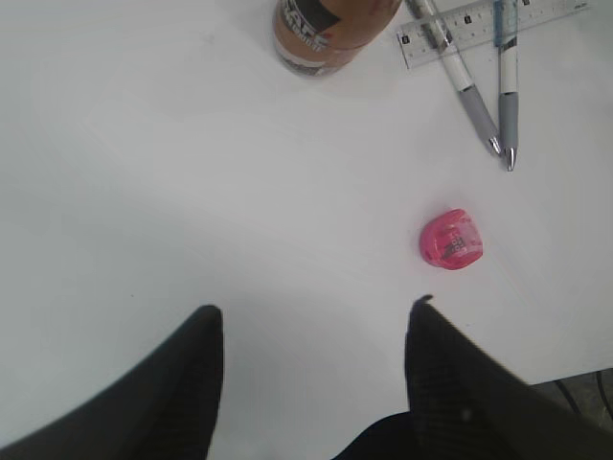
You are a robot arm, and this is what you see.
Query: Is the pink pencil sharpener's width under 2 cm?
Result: no
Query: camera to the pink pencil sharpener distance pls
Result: about 32.4 cm
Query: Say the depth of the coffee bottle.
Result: about 24.6 cm
